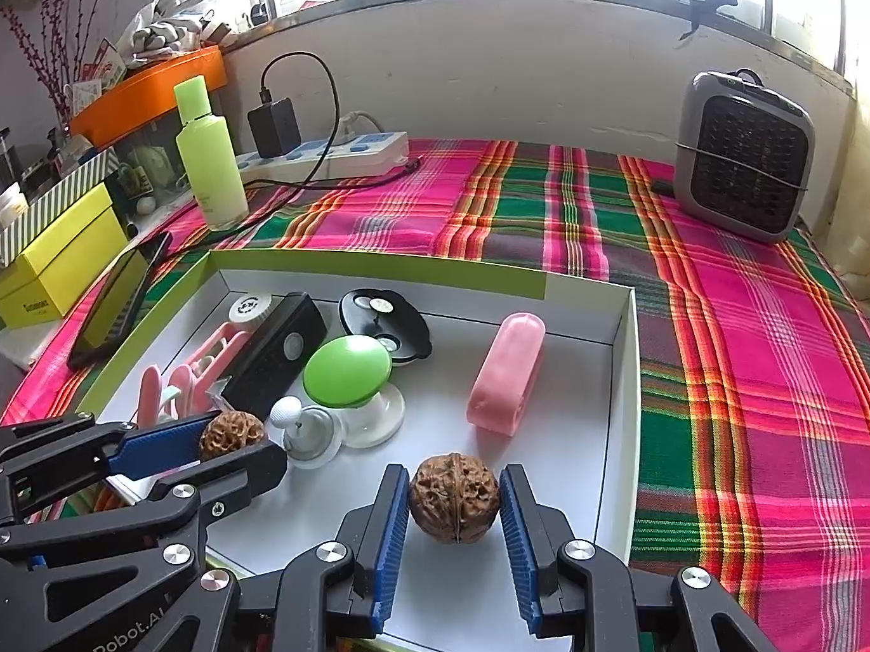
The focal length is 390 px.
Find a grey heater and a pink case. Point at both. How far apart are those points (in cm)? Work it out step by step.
Grey heater: pixel (744, 161), depth ~ 19.8 cm
Pink case: pixel (504, 384), depth ~ 13.7 cm
Difference across the image ~ 26.5 cm
Depth difference = 19.8 - 13.7 = 6.1 cm
Total distance = sqrt(difference across the image**2 + depth difference**2) = sqrt(26.5**2 + 6.1**2) = 27.2 cm
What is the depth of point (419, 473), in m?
0.115
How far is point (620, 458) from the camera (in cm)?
11.7
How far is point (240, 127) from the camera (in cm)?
49.4
